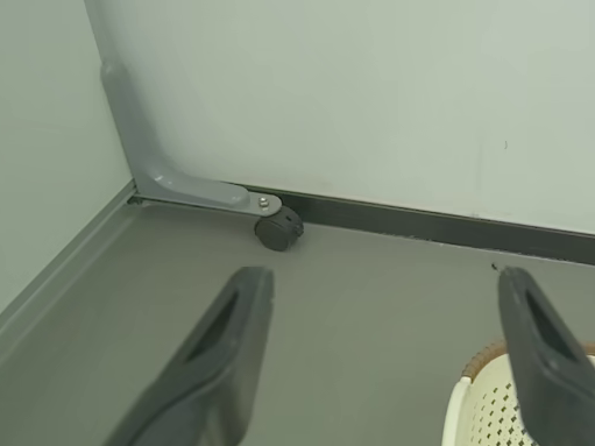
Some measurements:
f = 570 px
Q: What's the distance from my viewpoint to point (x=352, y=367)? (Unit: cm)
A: 63.7 cm
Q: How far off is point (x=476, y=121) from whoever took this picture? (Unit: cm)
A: 67.4 cm
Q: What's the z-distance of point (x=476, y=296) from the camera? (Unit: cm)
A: 70.6 cm
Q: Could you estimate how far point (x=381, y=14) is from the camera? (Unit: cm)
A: 63.9 cm
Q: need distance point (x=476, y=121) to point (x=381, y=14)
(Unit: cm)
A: 16.8 cm
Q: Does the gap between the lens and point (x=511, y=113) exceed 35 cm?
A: yes
